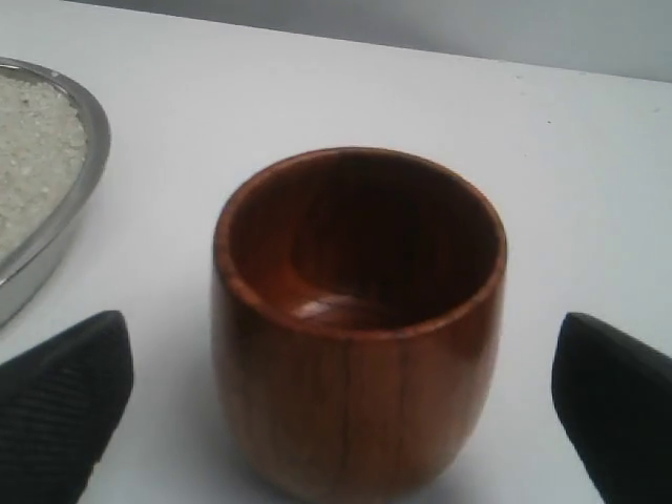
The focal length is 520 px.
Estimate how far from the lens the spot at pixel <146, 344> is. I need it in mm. approximately 186 mm
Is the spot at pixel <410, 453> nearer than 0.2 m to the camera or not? yep
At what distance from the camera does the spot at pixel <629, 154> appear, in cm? approximately 29.8 cm
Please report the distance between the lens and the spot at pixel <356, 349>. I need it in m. approximately 0.094 m
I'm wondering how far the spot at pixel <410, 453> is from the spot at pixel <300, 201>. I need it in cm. approximately 7.1 cm
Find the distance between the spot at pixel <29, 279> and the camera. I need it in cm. approximately 18.2 cm
